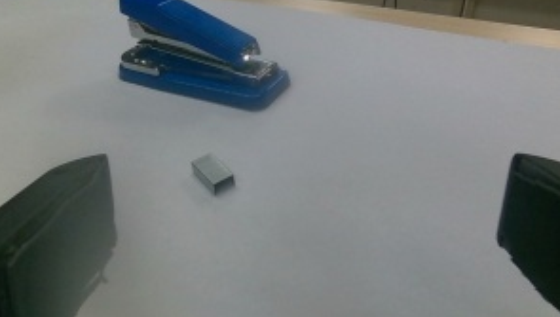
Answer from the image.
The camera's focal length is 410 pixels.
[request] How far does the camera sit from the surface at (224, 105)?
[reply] 0.282 metres
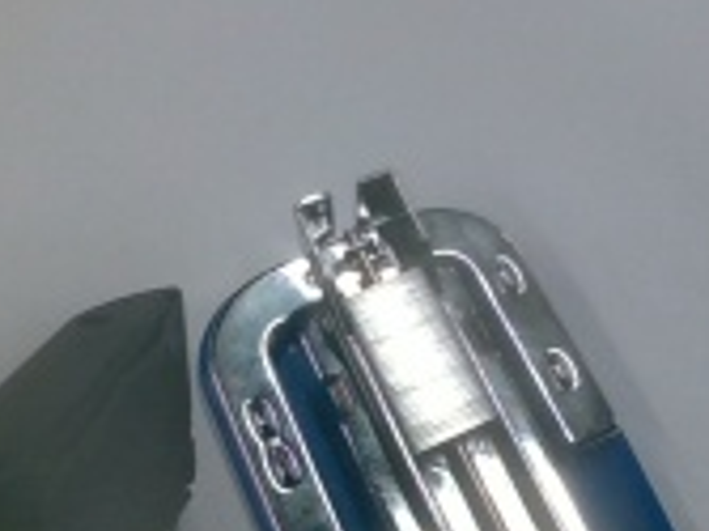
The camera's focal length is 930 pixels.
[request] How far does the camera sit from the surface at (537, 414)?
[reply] 0.138 metres
